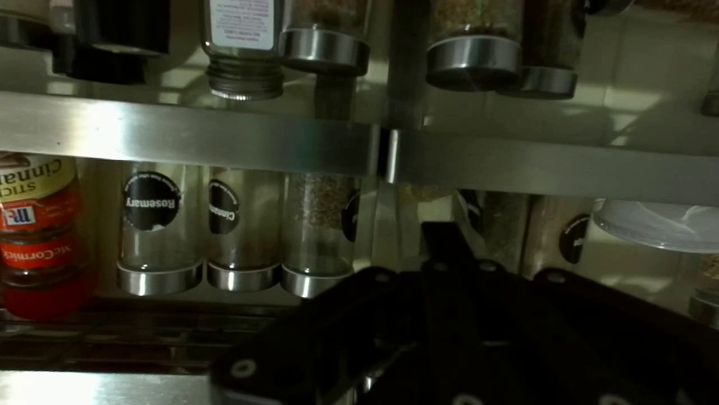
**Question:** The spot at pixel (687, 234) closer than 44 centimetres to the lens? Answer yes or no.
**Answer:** yes

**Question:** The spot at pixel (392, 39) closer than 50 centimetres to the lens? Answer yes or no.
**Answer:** yes

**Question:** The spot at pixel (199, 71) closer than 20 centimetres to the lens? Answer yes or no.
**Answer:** no

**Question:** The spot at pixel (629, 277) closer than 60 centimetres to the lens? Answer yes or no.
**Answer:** yes

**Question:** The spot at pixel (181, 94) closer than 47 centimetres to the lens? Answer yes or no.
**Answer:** yes

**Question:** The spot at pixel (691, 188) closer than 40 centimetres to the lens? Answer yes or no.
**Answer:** yes

